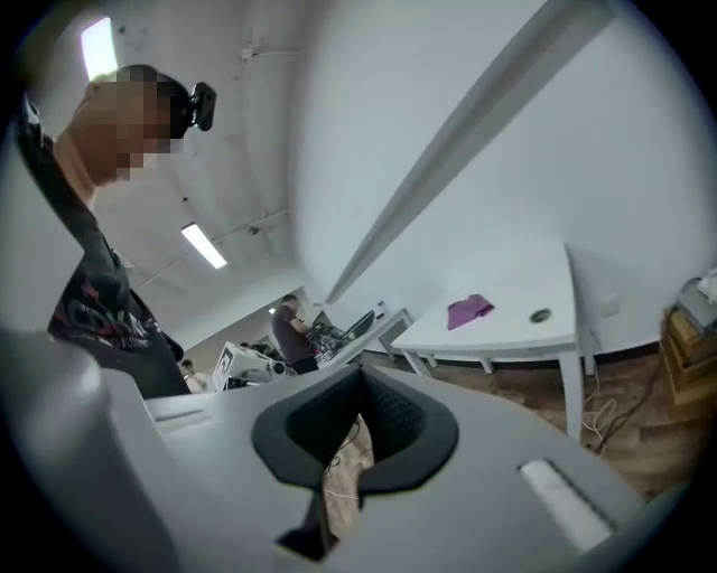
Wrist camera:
Need the farther of the spot at x=316, y=188 and the spot at x=325, y=299 from the camera.
(A) the spot at x=325, y=299 (B) the spot at x=316, y=188

A

What's the depth to the spot at x=354, y=215?
(A) 4.8 m (B) 1.3 m (C) 0.7 m (D) 2.5 m

B

The spot at x=396, y=321 vs the spot at x=353, y=298, which is nearer the lens?
(A) the spot at x=396, y=321 (B) the spot at x=353, y=298

A

Depth of the spot at x=352, y=317 from the viewer?
(A) 1.4 m (B) 3.1 m

B

How far into the scene is the spot at x=324, y=263, counting from the camera?
(A) 1.2 m (B) 5.0 m (C) 2.5 m

C

